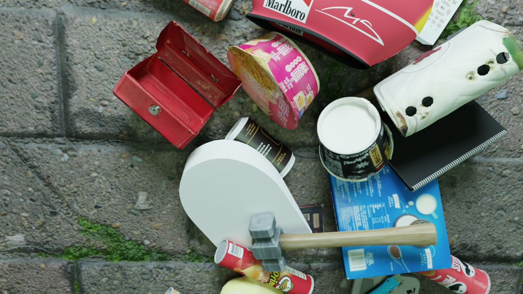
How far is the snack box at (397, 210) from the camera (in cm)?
72.8
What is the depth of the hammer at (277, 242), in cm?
67.6
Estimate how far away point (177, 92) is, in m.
0.582
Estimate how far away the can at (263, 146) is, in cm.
72.0
